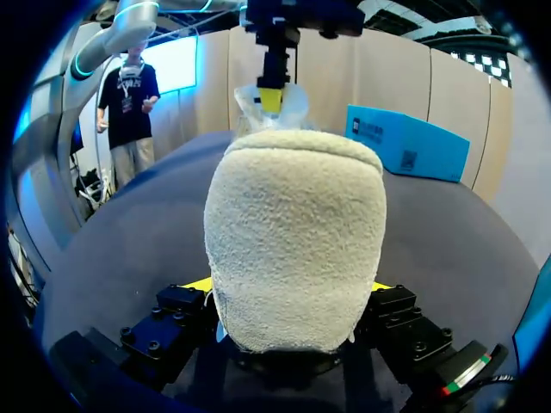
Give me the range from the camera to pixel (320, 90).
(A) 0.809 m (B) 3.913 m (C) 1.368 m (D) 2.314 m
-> (C)
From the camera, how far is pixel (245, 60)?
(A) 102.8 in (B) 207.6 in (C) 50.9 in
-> (C)
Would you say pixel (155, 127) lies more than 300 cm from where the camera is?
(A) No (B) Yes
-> (A)
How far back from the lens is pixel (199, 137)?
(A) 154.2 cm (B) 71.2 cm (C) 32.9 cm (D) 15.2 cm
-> (B)
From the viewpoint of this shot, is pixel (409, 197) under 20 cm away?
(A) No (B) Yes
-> (A)
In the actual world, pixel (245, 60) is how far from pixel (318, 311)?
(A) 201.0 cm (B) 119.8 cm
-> (A)
